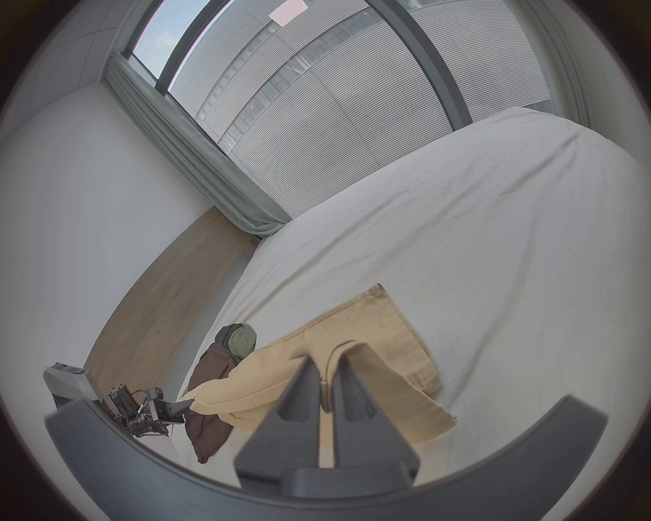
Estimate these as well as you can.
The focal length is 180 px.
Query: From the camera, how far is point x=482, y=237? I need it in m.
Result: Roughly 0.26 m from the viewpoint.
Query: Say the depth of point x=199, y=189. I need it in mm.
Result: Approximately 1074 mm.
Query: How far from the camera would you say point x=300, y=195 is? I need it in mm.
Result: It's about 1218 mm away.
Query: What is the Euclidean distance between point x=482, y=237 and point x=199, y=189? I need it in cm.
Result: My estimate is 155 cm.
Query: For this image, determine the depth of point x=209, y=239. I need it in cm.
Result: Looks like 107 cm.
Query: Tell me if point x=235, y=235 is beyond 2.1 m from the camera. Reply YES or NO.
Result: NO
